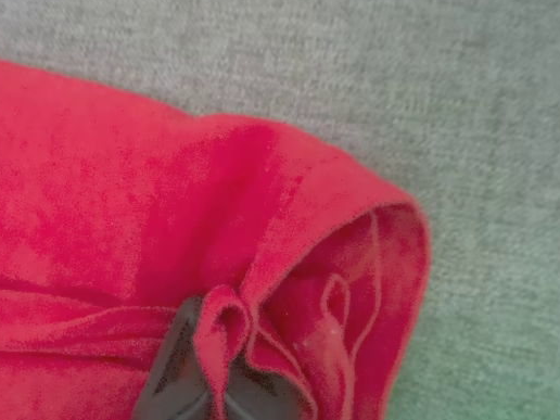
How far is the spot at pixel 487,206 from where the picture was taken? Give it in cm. Depth: 10.3 centimeters.
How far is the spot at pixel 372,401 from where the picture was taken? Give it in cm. Depth: 9.3 centimeters.
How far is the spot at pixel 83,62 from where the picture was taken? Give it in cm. Depth: 11.1 centimeters.
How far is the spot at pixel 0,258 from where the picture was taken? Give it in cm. Depth: 10.3 centimeters.
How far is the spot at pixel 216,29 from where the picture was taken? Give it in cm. Depth: 11.2 centimeters.
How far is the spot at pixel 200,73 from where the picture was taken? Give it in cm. Depth: 11.0 centimeters.
